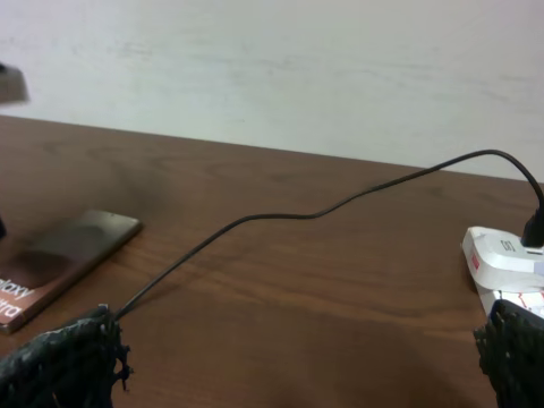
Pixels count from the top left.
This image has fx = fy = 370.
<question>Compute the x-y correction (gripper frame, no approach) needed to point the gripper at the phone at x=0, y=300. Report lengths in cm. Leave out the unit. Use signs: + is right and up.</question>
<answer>(-24.9, -13.3)</answer>
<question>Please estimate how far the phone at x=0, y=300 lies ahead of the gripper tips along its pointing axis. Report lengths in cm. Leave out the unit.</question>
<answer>17.2</answer>
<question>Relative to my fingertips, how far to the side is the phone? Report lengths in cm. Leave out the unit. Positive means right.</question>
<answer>-24.9</answer>
